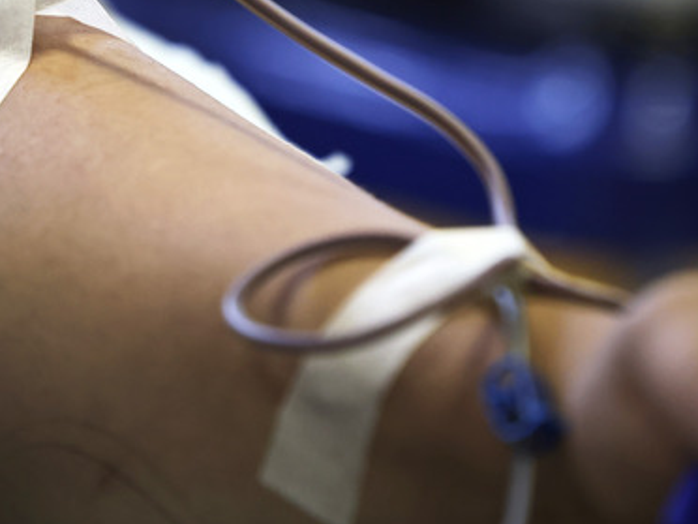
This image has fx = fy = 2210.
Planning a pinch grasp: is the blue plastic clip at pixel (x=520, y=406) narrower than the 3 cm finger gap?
yes
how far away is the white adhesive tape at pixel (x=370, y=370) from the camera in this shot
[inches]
Roughly 19 in.
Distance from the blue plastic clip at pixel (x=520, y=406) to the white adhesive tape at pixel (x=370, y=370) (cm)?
That's roughly 3 cm.
